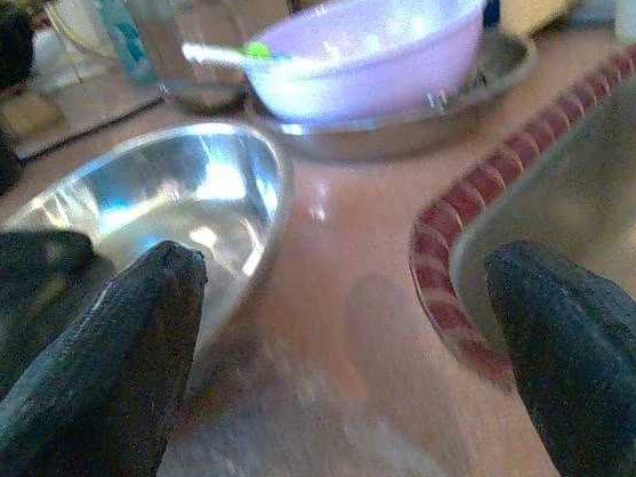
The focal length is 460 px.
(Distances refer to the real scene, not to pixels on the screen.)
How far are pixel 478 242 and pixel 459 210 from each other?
0.018m

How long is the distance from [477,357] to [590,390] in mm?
78

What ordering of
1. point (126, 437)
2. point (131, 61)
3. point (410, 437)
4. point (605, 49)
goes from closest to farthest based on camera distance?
point (126, 437) < point (410, 437) < point (605, 49) < point (131, 61)

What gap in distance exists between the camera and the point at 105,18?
549mm

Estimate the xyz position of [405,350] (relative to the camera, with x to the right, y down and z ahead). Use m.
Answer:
(0.028, 0.036, 0.149)

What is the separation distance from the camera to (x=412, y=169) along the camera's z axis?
0.243 meters

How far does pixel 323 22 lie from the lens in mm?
314

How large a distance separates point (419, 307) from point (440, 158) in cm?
11.1

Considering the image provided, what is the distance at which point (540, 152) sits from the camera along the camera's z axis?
0.248 meters

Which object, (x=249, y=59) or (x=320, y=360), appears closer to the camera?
(x=320, y=360)

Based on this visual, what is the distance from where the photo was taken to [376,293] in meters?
0.174

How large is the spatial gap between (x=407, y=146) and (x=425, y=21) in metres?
0.098

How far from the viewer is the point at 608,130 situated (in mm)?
299

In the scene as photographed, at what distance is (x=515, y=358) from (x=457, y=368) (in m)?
0.053

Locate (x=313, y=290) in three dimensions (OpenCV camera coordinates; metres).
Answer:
(-0.002, 0.020, 0.183)

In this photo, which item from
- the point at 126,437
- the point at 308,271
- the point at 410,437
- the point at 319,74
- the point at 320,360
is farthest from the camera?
the point at 319,74

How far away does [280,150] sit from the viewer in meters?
0.192

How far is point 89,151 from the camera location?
0.418 metres

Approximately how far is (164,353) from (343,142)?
19.0cm

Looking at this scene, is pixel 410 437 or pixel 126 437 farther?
pixel 410 437

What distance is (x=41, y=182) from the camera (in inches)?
14.88

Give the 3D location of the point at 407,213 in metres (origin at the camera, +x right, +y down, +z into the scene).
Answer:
(0.041, -0.011, 0.212)

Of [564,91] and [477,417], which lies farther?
[564,91]
